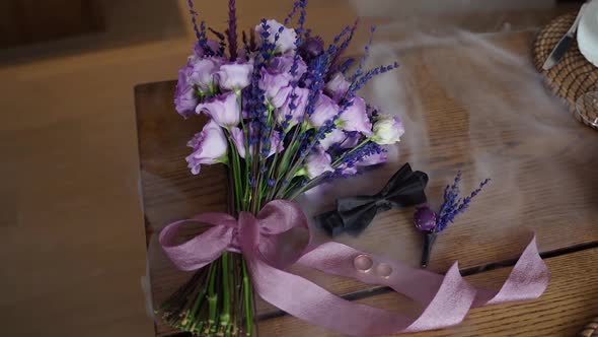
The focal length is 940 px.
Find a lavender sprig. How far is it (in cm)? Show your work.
Location: (455, 203)
Edges: (435, 231), (487, 179)
Span in the image = √((487 - 435)² + (231 - 179)²) = 74 px
True span ≈ 7.7 cm
Distance from the camera = focal length × true span / span in the image = 940 × 7.7 / 74 = 97.8 cm
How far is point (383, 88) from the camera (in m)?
1.126
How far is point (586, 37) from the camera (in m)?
1.144
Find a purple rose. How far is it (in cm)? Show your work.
Location: (208, 147)
Edges: (192, 173), (220, 128)
Span in the image = √((220 - 192)² + (173 - 128)²) = 53 px
True span ≈ 5.2 cm
Distance from the camera = focal length × true span / span in the image = 940 × 5.2 / 53 = 92.2 cm
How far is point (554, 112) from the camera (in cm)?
111.2
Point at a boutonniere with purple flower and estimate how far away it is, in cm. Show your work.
Location: (442, 215)
Edges: (421, 265), (487, 179)
Span in the image = √((487 - 421)² + (265 - 179)²) = 108 px
True span ≈ 11.3 cm
Distance from the camera = focal length × true span / span in the image = 940 × 11.3 / 108 = 98.4 cm
